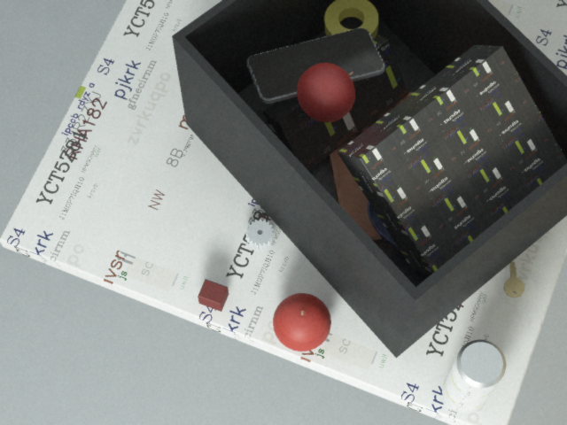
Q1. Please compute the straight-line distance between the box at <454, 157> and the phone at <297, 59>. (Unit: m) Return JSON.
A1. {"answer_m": 0.25}

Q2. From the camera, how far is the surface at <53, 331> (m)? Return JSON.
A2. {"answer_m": 2.33}

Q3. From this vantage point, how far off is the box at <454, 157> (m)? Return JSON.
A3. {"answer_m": 1.32}

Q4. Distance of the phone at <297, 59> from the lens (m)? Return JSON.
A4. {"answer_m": 1.45}

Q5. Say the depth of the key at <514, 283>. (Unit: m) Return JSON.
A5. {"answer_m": 1.47}

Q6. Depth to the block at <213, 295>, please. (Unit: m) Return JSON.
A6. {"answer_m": 1.44}

